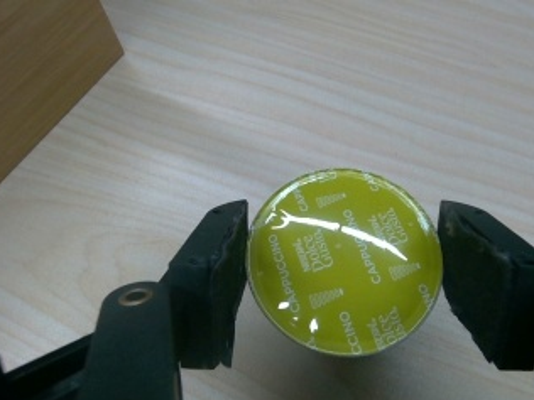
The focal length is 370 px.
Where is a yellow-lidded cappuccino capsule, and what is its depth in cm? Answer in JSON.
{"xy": [343, 260], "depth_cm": 8.4}
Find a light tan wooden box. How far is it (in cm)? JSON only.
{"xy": [36, 46], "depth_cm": 14.7}
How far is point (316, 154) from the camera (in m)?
0.168
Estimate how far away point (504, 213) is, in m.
0.157
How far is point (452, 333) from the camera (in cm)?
13.2
